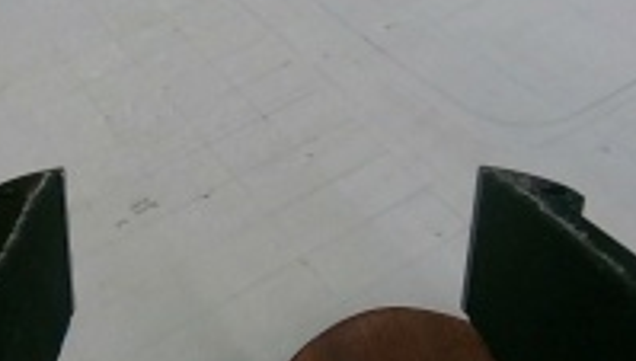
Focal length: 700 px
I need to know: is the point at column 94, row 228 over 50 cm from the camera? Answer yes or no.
no

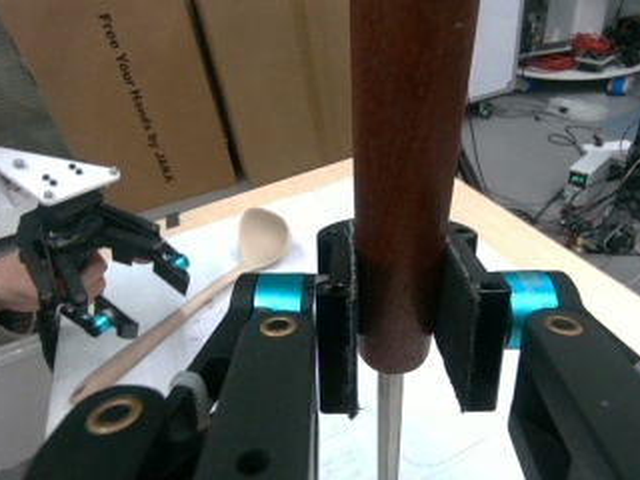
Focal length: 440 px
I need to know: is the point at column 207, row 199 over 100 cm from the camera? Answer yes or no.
yes

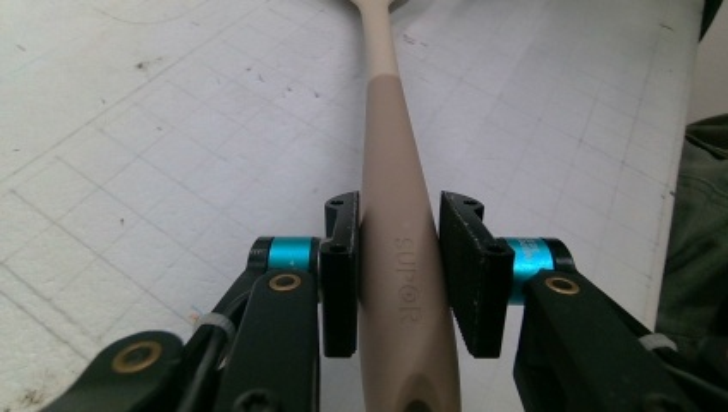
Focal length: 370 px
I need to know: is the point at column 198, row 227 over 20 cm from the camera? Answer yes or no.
no

